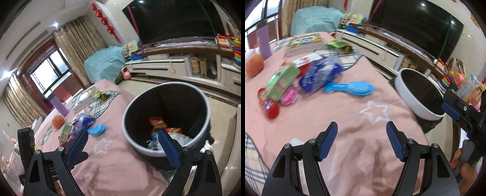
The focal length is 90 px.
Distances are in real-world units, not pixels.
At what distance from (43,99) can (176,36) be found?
4199mm

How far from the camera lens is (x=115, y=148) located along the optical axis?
0.20 m

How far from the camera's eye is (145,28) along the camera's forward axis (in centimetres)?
93.3

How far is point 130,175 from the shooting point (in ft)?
0.44

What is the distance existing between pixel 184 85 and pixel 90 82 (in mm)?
2562

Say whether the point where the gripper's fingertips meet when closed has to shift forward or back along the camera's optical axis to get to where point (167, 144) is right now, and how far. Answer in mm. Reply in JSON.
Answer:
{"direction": "back", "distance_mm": 48}

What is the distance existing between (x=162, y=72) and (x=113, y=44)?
160.3 centimetres

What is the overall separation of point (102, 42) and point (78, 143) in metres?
2.88

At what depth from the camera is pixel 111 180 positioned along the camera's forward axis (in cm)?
14.1

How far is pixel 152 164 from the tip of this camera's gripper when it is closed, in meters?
0.10

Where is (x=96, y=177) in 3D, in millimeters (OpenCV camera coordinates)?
(-60, 170, 158)

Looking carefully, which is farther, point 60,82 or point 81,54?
point 60,82

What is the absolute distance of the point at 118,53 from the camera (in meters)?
1.60

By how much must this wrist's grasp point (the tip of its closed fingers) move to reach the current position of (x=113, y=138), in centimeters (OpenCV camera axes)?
(-2.4, 5.3, 9.7)

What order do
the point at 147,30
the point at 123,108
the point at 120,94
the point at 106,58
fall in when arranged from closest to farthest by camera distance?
the point at 123,108
the point at 120,94
the point at 147,30
the point at 106,58

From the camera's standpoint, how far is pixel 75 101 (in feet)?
2.29

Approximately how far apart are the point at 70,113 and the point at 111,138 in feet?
1.50

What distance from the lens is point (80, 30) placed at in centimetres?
179.2

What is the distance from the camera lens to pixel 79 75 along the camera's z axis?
2262mm

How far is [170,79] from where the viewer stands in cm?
106.1

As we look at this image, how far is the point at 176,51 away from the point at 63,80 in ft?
13.30

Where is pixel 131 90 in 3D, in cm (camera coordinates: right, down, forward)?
(14.6, -20.5, 142.3)

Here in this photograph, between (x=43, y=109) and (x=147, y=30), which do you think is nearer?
(x=147, y=30)

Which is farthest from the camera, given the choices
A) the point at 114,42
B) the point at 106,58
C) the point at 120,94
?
the point at 114,42

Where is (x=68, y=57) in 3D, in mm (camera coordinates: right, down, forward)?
(-1437, -1206, 1936)

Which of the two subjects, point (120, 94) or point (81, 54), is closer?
point (120, 94)

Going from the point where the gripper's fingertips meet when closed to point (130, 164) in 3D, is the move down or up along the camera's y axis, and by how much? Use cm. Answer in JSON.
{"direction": "down", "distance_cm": 8.4}
